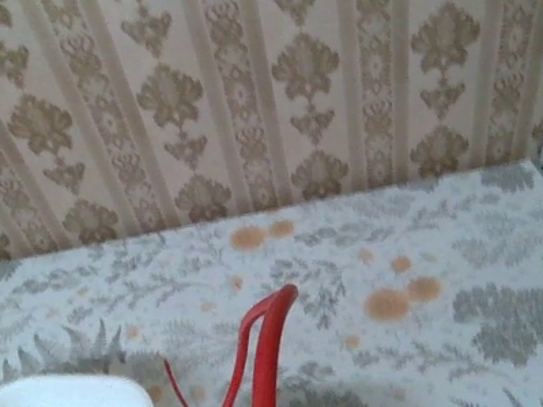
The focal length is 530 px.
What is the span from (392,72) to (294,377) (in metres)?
0.32

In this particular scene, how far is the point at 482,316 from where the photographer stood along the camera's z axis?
1.564 feet

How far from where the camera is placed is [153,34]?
0.51m

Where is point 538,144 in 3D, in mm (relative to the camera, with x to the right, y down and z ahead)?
(315, -68, 641)

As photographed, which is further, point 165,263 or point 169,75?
point 165,263

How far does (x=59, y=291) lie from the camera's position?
1.932 ft

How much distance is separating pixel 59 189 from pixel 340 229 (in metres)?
0.33

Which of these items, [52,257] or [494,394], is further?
[52,257]

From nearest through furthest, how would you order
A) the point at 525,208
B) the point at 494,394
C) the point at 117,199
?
the point at 494,394 < the point at 525,208 < the point at 117,199

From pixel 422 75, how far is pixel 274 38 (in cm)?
16.2

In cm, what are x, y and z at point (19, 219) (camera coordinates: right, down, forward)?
(-30.3, 2.0, 62.9)

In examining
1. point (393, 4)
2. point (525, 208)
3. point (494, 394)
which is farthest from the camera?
point (525, 208)

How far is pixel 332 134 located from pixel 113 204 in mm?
269

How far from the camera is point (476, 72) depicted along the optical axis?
22.61 inches

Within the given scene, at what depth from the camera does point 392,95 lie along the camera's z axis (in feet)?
1.91

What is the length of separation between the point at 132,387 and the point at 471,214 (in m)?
0.39

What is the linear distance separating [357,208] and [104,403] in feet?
1.12

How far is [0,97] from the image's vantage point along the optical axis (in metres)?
0.53

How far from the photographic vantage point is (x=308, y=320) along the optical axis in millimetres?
503

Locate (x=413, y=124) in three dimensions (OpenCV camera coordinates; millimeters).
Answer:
(157, -87, 605)

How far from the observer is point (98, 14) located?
0.50 m

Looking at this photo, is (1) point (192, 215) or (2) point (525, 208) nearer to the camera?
(2) point (525, 208)

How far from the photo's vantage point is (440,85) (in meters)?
0.58
